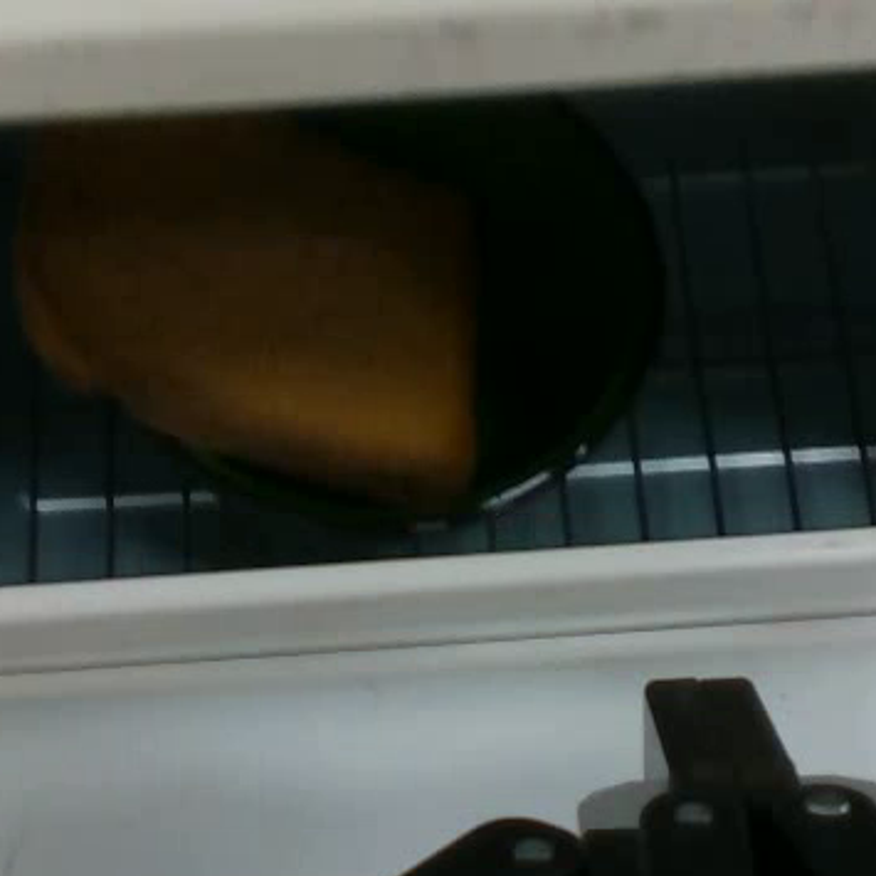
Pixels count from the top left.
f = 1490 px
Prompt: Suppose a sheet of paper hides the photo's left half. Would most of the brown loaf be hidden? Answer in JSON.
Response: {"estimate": "yes"}

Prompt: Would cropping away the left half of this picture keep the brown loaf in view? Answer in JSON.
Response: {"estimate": "no"}

